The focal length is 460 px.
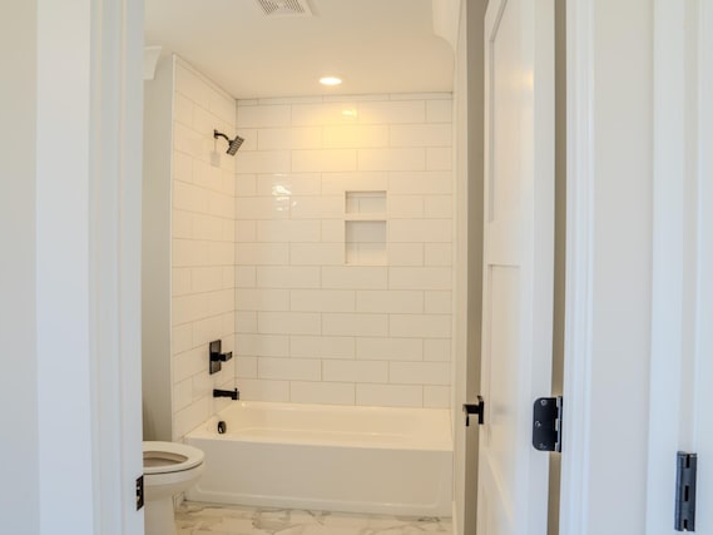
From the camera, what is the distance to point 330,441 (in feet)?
9.63

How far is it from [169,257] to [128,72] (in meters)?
2.05

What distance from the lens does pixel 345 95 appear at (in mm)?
3489

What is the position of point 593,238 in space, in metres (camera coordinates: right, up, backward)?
(0.34, 0.04, -0.64)

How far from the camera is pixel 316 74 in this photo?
308 cm

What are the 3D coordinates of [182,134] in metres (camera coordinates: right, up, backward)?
(-1.09, 0.83, -2.92)

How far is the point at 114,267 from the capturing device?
87cm

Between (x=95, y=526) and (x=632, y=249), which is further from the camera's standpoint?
(x=95, y=526)

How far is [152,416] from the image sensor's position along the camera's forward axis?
2865mm

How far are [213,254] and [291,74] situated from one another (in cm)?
136

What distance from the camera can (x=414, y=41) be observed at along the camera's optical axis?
2568 mm

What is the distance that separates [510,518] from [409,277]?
260 centimetres

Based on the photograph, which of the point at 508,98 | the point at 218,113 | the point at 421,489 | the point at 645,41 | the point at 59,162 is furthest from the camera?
the point at 218,113

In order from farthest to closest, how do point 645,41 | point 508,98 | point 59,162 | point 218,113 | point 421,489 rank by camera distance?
point 218,113 > point 421,489 > point 508,98 > point 59,162 > point 645,41

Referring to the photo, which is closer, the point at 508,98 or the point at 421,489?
the point at 508,98

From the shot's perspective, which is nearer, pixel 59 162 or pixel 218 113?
pixel 59 162

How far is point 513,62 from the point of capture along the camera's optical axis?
3.10 ft

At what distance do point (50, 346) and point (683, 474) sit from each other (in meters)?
1.02

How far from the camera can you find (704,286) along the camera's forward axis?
23.4 inches

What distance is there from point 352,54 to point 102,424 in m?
2.50

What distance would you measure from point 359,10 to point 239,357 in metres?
2.59

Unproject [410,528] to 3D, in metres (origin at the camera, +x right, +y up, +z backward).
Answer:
(0.31, -1.51, -2.65)

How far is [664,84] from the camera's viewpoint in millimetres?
610
